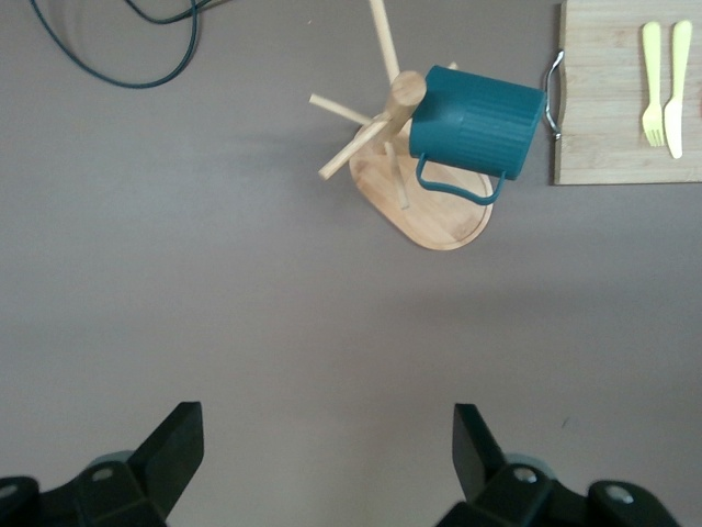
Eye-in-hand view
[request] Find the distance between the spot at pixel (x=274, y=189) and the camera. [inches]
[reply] 23.2 in.
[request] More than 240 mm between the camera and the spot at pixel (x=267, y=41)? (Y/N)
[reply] Y.
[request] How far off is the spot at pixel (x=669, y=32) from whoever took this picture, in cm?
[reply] Estimated at 55.4 cm.
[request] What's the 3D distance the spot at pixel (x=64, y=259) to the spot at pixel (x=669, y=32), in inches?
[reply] Somewhere around 34.5 in.
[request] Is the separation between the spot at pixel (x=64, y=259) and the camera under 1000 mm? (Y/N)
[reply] Y.
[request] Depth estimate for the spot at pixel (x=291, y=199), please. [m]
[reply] I'd say 0.591 m.
